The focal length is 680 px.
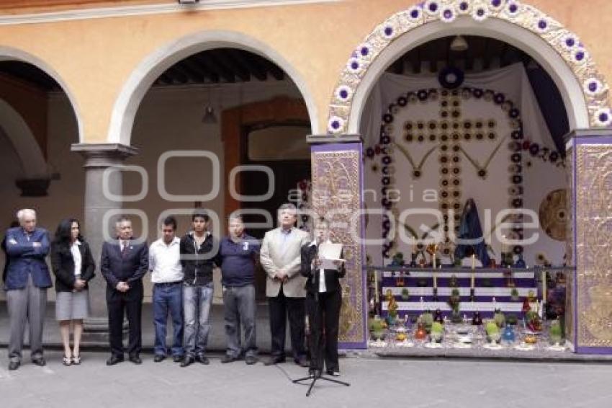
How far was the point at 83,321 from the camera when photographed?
271 inches

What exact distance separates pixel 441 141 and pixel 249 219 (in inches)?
122

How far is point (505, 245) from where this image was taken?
913 centimetres

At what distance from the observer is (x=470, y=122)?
30.8 feet

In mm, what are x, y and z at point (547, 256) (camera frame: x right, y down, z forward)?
(3240, 700, 9133)

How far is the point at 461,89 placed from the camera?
31.0 ft

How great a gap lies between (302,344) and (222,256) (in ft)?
3.60

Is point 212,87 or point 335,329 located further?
point 212,87

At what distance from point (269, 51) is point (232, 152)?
3.72m

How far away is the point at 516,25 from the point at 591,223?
6.39 feet

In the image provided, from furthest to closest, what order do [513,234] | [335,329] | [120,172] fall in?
[513,234] > [120,172] > [335,329]

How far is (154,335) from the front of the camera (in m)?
7.46

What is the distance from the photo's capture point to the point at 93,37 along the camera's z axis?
7098mm

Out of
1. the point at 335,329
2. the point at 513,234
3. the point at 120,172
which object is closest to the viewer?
the point at 335,329

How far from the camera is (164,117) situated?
34.7 feet

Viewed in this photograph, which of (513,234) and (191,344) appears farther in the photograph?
(513,234)

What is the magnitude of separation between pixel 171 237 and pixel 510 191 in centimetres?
503

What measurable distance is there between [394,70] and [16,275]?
584 centimetres

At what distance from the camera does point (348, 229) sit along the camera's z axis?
6523 millimetres

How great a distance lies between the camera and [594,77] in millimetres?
6211

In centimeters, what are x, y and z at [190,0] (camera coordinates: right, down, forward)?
(-116, -203, 680)

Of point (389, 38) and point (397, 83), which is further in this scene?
point (397, 83)

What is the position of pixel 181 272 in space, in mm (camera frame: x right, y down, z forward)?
(-1160, 632, 6324)
